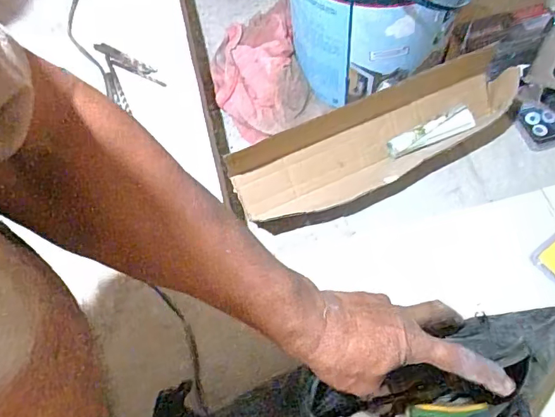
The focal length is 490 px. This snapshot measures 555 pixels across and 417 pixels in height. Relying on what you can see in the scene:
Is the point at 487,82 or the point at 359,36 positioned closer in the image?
the point at 359,36

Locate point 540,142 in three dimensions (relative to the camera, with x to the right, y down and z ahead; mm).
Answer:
(439, -110, 811)

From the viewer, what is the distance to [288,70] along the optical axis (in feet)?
2.826

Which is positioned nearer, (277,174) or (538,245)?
(538,245)

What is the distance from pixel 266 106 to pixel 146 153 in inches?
23.57

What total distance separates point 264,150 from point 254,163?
27 mm

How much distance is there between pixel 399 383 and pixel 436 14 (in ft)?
1.684

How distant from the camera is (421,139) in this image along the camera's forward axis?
2.563 ft

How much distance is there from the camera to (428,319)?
42.0 cm

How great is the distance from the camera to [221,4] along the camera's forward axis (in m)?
1.036

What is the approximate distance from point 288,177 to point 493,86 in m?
0.393

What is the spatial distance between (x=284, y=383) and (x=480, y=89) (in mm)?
611

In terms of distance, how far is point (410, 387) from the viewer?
19.25 inches

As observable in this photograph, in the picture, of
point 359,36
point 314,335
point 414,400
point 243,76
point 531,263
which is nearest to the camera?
point 314,335

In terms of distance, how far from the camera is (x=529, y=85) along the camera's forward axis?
81.1 cm

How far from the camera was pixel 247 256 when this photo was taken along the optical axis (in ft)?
1.100

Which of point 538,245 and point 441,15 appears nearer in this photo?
point 538,245

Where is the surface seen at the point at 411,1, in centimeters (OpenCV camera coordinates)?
(18.1, -28.1, 65.9)

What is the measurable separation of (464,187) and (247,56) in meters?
0.450

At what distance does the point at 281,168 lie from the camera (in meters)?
0.763

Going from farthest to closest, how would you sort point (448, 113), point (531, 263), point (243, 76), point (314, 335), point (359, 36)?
point (243, 76) → point (448, 113) → point (359, 36) → point (531, 263) → point (314, 335)

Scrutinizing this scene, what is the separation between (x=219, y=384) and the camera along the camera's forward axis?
533 millimetres

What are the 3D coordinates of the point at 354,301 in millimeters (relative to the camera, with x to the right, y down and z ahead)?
(64, 78, 405)
